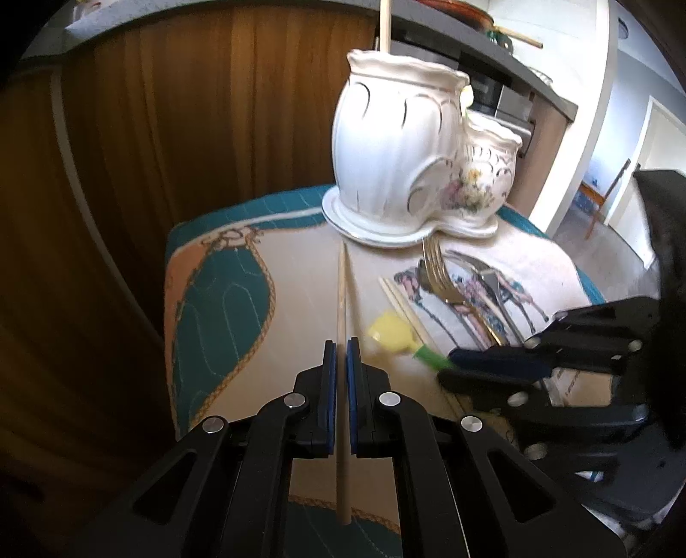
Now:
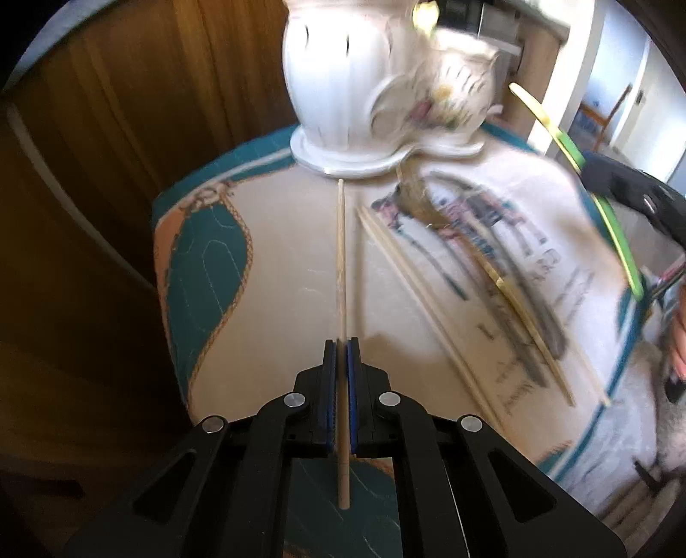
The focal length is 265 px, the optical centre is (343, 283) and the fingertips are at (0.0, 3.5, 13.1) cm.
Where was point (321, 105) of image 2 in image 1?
[364, 171]
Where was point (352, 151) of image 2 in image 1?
[383, 221]
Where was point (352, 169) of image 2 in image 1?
[379, 238]
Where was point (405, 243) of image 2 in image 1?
[424, 316]
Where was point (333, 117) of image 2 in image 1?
[374, 185]
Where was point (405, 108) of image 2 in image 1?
[439, 187]
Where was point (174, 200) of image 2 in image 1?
[196, 233]
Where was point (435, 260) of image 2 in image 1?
[451, 334]
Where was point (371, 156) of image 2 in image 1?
[400, 228]
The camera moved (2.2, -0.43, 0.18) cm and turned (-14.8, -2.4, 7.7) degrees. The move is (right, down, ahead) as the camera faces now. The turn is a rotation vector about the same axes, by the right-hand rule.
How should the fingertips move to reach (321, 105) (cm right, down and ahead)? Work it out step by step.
Same point in image 1: (364, 171)
Lens distortion: too large to triangulate
Depth by eye ≈ 13.6 cm
Right of the camera ≈ -1.3 cm
Down from the camera ≈ -11.0 cm
Offset = (right, down, depth) - fingertips = (-1.3, -11.0, 13.6) - (0.0, 3.5, 13.1) = (-1.3, -14.5, 0.5) cm
Between the fingers? no
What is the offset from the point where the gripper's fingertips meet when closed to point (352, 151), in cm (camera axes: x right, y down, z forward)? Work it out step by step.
Same point in image 1: (383, 221)
Lens distortion: small
With the camera's turn undone = (383, 221) rotated by (14.8, 2.4, -7.7) degrees = (385, 135)
Parallax in x = 385 - 352 = 33 px
Pixels from centre = 385 - 343 = 42 px
Depth = (focal length · move right - pixels from centre · move ahead) / parallax = (265 · 2.2 - 42 · 0.18) / 33 = (583 - 7.56) / 33 = 575.44 / 33 = 17.4 cm
Right of the camera ≈ 0.6 cm
Down from the camera ≈ -9.5 cm
Offset = (right, down, depth) - fingertips = (0.6, -9.5, 17.4) - (0.0, 3.5, 13.1) = (0.6, -13.0, 4.3) cm
Between the fingers? no
